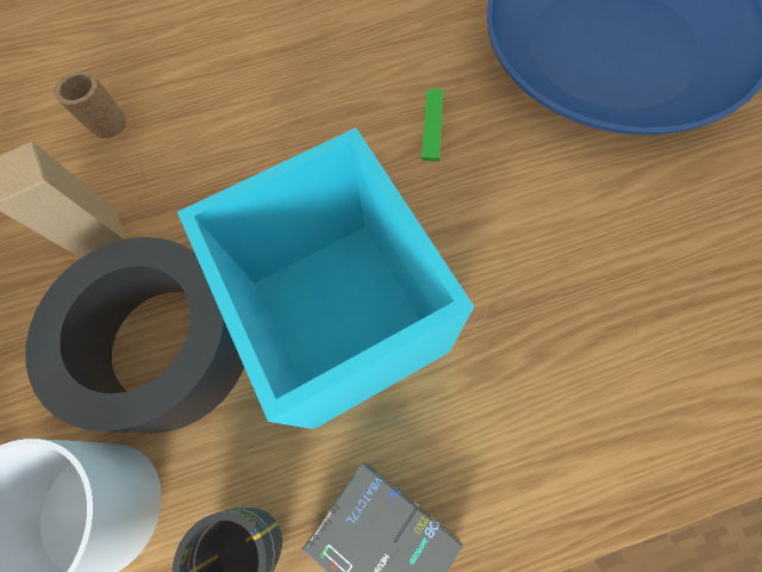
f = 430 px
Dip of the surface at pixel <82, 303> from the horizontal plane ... 89°
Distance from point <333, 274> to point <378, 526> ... 157mm
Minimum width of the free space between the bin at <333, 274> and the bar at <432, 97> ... 66mm
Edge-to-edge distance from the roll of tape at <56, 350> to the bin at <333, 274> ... 7mm
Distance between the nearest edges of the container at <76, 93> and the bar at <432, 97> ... 248mm
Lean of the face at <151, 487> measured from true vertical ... 2°
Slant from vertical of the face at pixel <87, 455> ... 2°
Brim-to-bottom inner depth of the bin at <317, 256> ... 95mm
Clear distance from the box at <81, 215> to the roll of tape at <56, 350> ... 31mm
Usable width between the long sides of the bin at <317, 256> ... 87mm
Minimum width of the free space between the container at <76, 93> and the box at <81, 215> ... 69mm
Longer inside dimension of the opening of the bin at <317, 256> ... 100mm
